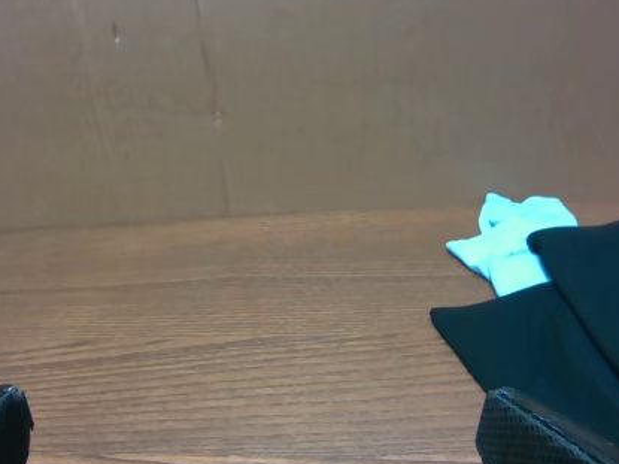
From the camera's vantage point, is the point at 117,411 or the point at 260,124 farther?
the point at 260,124

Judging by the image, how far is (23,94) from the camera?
56.1 centimetres

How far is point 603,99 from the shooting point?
0.580 metres

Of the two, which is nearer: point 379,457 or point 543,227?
point 379,457

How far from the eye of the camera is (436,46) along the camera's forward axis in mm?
551

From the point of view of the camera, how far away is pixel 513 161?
61.0cm

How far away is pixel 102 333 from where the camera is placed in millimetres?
422

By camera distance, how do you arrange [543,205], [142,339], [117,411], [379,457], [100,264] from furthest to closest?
[543,205] > [100,264] > [142,339] > [117,411] > [379,457]

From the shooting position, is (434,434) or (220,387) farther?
(220,387)

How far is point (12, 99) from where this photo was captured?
0.563 m

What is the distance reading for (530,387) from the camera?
343 millimetres

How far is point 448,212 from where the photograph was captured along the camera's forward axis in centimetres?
61.7

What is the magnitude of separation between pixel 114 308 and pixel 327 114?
12.84 inches

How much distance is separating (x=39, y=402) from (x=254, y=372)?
0.546 ft

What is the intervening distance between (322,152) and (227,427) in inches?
14.51

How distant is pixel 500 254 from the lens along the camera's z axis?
48.8 centimetres

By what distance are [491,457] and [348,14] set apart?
1.704 feet

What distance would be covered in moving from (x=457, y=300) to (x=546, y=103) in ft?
0.924

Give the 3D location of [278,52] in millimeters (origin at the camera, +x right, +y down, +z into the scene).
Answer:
(-37, -203, 549)

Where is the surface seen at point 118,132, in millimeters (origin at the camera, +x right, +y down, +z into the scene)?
(-240, -126, 585)

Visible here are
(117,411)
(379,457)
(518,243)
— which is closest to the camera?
(379,457)

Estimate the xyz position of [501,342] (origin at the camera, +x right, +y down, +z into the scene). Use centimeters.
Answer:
(14.4, 8.4, 38.3)

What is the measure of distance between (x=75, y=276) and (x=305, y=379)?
30.7cm
